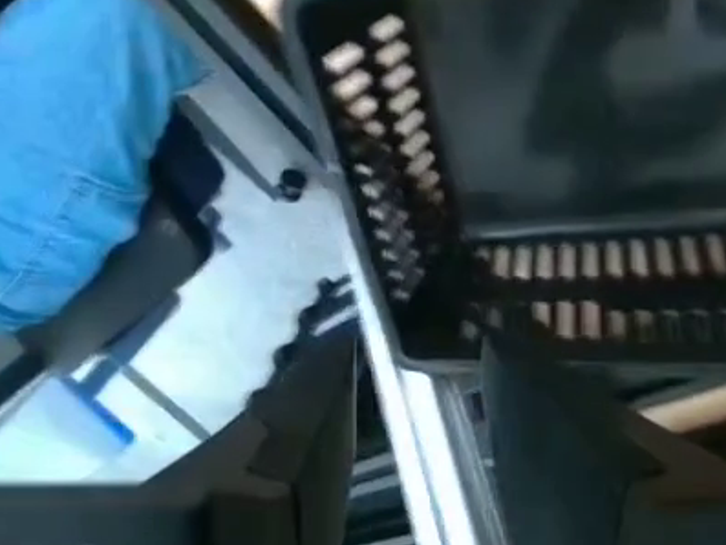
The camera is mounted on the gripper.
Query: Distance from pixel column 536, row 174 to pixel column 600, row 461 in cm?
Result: 14.9 cm
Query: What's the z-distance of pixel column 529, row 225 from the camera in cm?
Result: 21.5 cm
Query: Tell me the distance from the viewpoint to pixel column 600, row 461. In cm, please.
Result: 6.7 cm
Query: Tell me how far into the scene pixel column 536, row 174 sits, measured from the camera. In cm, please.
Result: 20.2 cm
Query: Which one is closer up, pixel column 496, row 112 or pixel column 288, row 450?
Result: pixel column 288, row 450
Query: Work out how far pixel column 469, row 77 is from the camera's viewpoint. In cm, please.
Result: 18.9 cm
